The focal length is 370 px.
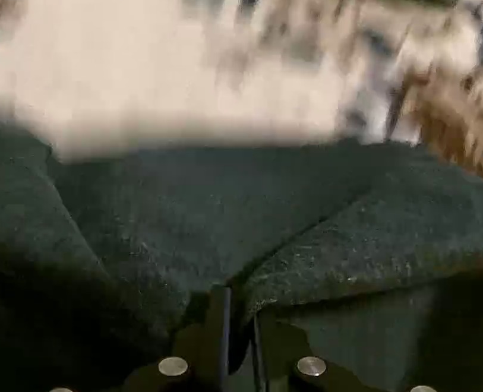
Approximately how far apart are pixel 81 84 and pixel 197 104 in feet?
0.317

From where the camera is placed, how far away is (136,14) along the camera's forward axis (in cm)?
28.7

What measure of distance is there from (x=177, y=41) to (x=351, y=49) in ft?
0.545

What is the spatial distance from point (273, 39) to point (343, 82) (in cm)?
7.5

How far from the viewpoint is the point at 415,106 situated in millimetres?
324

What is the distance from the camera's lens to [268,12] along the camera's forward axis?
0.311 metres

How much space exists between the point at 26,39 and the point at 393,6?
15.06 inches

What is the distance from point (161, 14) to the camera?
29.2 cm

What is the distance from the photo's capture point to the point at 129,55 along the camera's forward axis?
0.276 m

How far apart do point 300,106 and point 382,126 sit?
3.20 inches

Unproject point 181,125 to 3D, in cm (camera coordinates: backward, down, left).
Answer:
(-27.2, -5.4, 4.6)

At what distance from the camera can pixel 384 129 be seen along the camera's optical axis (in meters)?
0.310

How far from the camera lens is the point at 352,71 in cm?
31.6

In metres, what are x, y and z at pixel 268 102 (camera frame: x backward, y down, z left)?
(-0.290, -0.077, -0.022)

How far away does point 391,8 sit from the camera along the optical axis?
345 mm

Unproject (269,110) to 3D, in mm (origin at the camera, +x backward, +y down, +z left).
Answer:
(-289, -70, -23)

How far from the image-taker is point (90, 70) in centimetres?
26.4

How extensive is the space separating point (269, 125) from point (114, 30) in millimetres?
160
